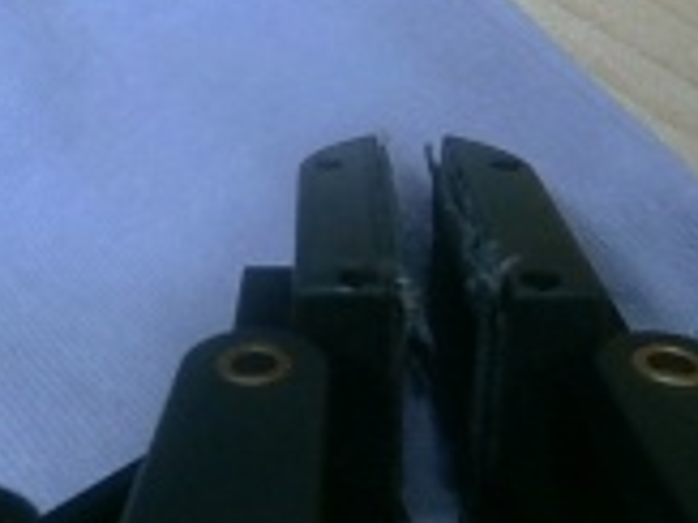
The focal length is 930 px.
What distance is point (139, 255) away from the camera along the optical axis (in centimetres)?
10.0

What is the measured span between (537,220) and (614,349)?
15mm

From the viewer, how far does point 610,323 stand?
7.6 cm

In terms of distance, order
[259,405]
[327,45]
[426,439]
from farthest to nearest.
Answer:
[327,45] → [426,439] → [259,405]

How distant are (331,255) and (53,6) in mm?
62

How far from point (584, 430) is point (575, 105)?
4.7cm

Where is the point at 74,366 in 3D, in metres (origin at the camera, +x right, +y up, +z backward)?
(-0.029, -0.011, -0.097)

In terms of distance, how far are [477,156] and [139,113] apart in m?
0.041

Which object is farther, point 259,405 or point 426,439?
point 426,439

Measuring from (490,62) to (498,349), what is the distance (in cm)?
4.4

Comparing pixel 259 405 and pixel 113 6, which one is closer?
pixel 259 405

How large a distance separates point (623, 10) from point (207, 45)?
57 millimetres

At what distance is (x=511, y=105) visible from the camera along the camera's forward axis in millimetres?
103

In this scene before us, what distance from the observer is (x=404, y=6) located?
11.1 centimetres

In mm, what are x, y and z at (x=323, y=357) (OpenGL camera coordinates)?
(-2, -7, -72)

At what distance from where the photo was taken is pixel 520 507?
0.079 meters

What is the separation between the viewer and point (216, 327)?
3.83 inches

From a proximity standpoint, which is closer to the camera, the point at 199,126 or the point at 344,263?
the point at 344,263

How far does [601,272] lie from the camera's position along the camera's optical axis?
0.316 feet

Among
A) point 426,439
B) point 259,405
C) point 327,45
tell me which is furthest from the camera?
point 327,45

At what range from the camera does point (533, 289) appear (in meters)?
0.077

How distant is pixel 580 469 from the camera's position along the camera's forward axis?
7.4 cm

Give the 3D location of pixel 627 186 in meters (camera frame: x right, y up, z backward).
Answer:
(0.029, 0.008, -0.099)
